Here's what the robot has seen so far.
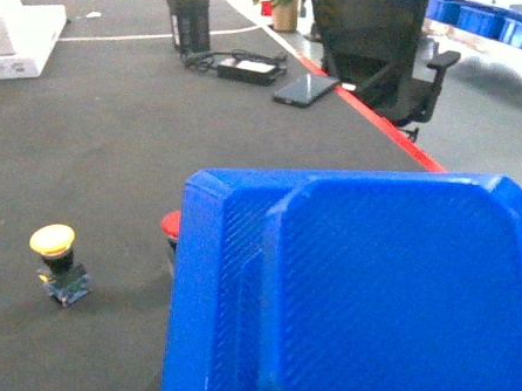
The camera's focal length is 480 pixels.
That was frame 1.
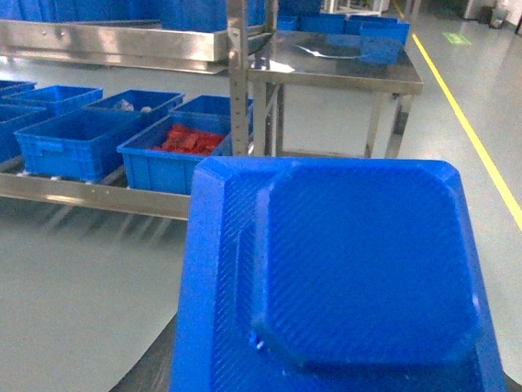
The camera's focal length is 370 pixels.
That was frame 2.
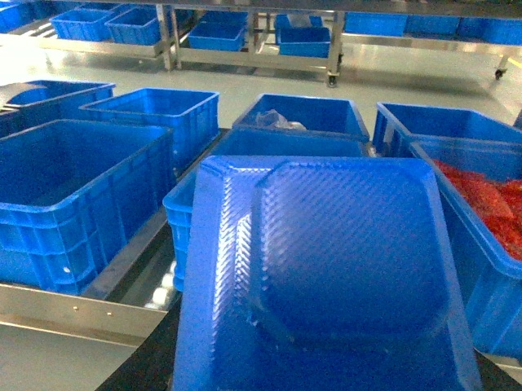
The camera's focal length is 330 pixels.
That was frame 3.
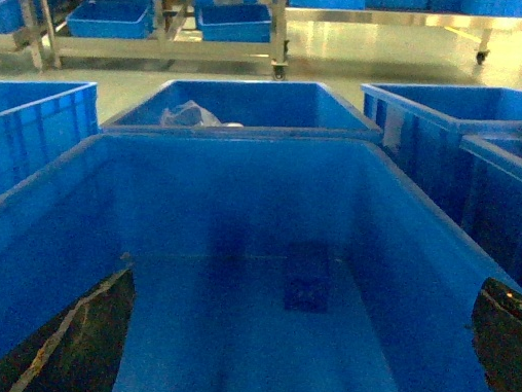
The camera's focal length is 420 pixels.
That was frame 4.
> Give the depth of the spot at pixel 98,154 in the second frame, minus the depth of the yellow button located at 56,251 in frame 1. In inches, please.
38.4 inches.
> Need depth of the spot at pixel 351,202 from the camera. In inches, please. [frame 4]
19.0 inches.
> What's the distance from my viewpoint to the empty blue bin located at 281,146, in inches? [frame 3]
32.6 inches.
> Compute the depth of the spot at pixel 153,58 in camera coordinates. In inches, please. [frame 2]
41.5 inches.
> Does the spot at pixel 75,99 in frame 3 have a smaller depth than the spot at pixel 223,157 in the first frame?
No.
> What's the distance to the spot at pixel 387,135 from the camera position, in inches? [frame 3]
40.5 inches.
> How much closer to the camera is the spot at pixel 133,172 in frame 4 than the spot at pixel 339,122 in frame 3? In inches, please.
29.1 inches.
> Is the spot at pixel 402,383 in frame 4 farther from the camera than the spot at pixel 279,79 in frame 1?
No.
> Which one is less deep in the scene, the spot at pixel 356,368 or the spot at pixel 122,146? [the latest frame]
The spot at pixel 356,368.
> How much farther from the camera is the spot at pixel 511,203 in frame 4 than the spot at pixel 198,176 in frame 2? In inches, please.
12.9 inches.
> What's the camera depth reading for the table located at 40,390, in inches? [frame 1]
16.1 inches.
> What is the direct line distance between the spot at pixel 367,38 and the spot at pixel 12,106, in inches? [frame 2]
65.3 inches.
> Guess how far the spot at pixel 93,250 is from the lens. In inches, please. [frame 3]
20.8 inches.
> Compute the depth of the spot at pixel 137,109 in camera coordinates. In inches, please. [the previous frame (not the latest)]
48.4 inches.
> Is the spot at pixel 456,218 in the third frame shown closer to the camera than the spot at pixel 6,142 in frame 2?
Yes.
